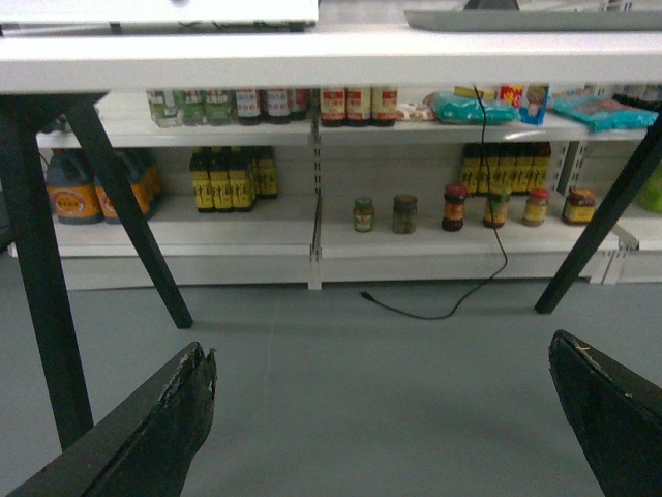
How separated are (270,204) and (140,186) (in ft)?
1.372

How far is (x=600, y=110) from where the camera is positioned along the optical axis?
115.1 cm

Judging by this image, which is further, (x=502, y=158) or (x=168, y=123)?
(x=502, y=158)

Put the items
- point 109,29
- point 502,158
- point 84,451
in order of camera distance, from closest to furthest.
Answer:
1. point 84,451
2. point 109,29
3. point 502,158

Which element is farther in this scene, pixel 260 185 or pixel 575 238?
pixel 260 185

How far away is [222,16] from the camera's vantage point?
1.574ft

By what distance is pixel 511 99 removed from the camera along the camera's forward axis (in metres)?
1.213

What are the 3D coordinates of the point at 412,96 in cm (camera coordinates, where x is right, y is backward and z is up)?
(26.0, -141.6, 54.2)

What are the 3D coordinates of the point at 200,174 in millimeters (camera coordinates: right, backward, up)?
(-435, -1332, 259)

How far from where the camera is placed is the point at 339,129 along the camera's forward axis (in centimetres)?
111.2

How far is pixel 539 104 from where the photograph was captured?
3.645 feet

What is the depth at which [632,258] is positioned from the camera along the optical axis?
1.280 metres

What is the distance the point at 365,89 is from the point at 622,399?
1.108 meters

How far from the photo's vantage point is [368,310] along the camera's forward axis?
4.038 feet

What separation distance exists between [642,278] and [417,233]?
76.2cm

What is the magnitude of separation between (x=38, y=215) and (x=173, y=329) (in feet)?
2.310

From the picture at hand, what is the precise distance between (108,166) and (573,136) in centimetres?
112.8

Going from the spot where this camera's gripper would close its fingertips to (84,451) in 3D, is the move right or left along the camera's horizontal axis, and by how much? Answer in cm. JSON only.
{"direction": "left", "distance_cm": 4.9}

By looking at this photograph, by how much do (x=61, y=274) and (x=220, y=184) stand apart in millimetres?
832

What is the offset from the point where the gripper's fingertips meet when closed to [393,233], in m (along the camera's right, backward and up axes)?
(0.168, -1.185, 0.090)

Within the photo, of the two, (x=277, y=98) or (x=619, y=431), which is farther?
(x=277, y=98)

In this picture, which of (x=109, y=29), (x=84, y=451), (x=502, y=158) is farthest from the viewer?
(x=502, y=158)

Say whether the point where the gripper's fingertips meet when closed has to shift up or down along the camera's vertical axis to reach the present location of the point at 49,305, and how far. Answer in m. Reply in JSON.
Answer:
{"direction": "down", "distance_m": 0.044}

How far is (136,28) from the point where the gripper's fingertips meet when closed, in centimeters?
53.6

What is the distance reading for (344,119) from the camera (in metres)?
1.146

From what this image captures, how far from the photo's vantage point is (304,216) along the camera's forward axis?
4.537 feet

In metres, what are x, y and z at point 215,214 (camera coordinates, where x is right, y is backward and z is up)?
(-0.405, -1.397, 0.136)
